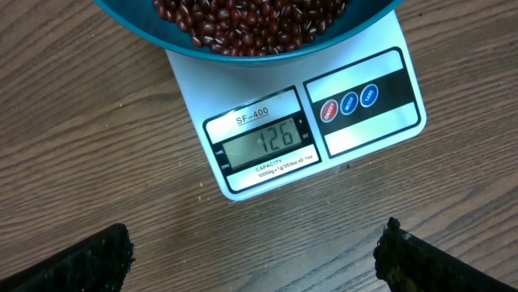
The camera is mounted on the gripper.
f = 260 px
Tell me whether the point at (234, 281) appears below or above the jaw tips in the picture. The point at (234, 281) appears below the jaw tips in the picture.
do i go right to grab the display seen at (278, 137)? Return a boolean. True
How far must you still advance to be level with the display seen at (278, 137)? Roughly 9.5 centimetres ahead of the tips.
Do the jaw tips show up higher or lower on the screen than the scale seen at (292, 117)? The jaw tips are lower in the photo.
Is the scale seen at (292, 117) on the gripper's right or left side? Right, as far as I can tell.
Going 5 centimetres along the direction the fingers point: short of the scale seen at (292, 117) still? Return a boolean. True
